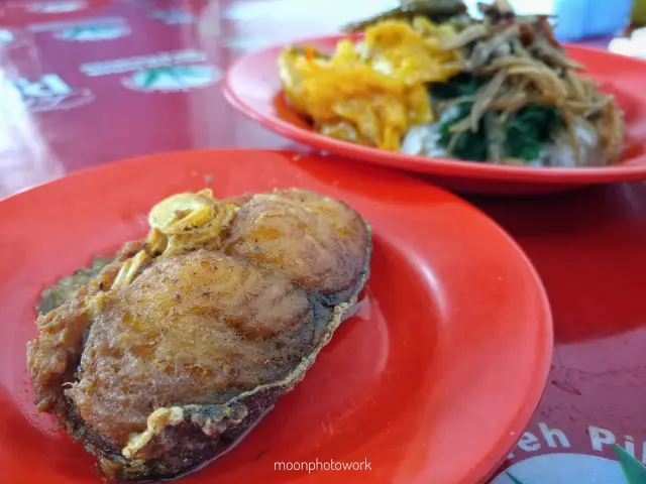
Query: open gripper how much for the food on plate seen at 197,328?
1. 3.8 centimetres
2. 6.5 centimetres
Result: 2
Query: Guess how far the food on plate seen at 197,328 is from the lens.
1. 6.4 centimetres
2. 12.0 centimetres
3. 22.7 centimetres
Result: 3
